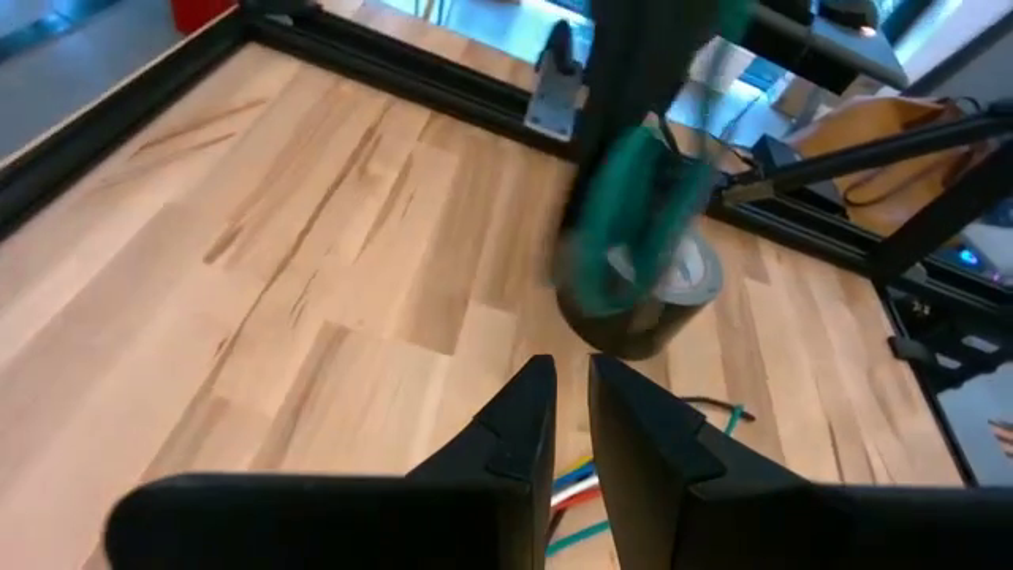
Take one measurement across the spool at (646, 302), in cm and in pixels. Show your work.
True size ≈ 11.6 cm
Edges: (577, 333), (721, 271)
Apparent size = √((721 - 577)² + (333 - 271)²) = 157 px
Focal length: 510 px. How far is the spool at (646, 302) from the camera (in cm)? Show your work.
Distance = focal length × true size / apparent size = 510 × 11.6 / 157 = 37.7 cm
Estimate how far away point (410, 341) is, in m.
0.347
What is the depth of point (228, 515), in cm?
3.5
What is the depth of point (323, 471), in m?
0.278
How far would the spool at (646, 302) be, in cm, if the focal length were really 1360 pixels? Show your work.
Distance = focal length × true size / apparent size = 1360 × 11.6 / 157 = 100.5 cm
